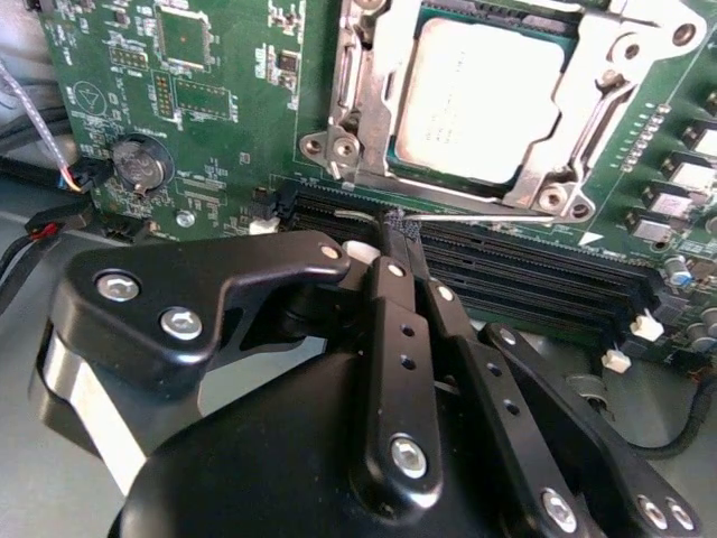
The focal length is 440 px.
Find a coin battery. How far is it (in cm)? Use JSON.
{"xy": [141, 163], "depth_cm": 16.7}
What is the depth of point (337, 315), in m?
0.11
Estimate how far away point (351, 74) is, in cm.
13.0
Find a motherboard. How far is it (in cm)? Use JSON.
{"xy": [225, 112], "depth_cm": 15.3}
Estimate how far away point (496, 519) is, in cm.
6.7
